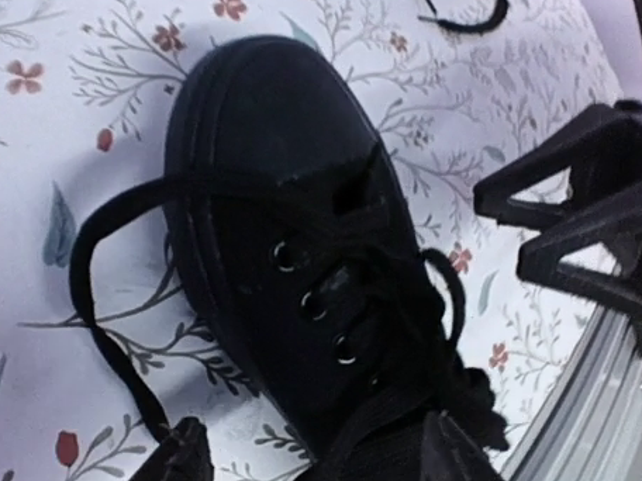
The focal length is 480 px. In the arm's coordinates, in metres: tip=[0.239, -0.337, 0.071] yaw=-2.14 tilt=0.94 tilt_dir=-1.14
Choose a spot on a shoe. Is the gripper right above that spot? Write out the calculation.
Shoe: pixel (299, 259)
Going straight down, the gripper lands at: (193, 402)
Gap right in the picture ~ 0.012 m
Gap up in the picture ~ 0.044 m
Picture right, in the arm's axes = (cos(yaw), sin(yaw)) = (cos(-2.14), sin(-2.14)) = (-0.539, -0.842)
Picture up, in the arm's axes = (-sin(yaw), cos(yaw)) = (0.842, -0.539)
Move = gap right * picture right + gap up * picture up = 0.012 * (-0.539, -0.842) + 0.044 * (0.842, -0.539) = (0.031, -0.034) m
Target = tip + move = (0.239, -0.337) + (0.031, -0.034) = (0.270, -0.371) m
Distance to move = sqrt(0.031**2 + (-0.034)**2) = 0.046 m
Lined up (within 0.02 m)? 0.046 >= 0.02, so no
